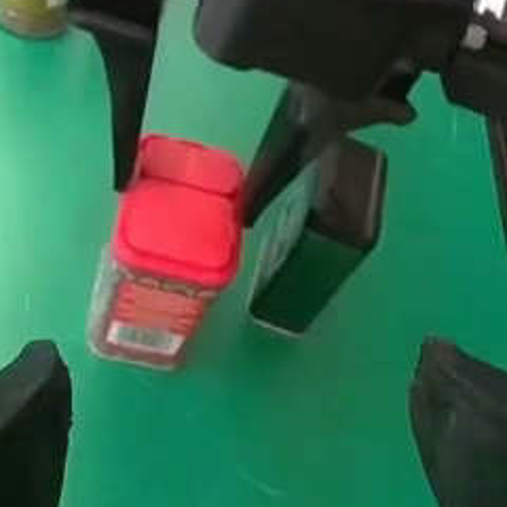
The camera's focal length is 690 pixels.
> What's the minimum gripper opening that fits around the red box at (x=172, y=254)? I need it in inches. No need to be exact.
Around 2 inches, I'd say.
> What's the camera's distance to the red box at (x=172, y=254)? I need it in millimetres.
The depth is 246 millimetres.
